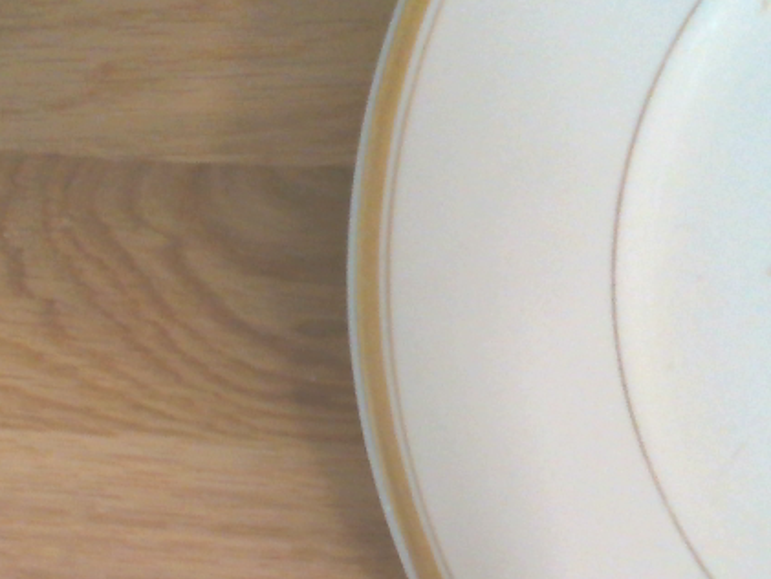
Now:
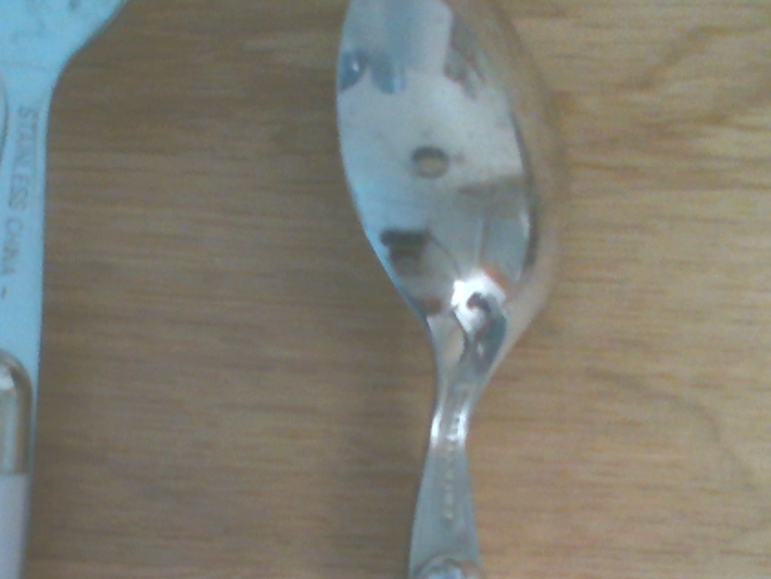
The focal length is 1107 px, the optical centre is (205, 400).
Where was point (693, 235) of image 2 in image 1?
out of view
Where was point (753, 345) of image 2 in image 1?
out of view
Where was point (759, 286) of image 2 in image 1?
out of view
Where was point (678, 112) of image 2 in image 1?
out of view
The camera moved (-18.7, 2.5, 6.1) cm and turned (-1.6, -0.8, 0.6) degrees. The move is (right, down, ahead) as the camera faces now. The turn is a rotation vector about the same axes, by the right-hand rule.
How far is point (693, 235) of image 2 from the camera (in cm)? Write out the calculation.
Match in image 1: out of view, so can't triangulate
Depth ≈ 14.6 cm
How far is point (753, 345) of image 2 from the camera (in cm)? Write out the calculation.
Match in image 1: out of view, so can't triangulate
Depth ≈ 14.6 cm
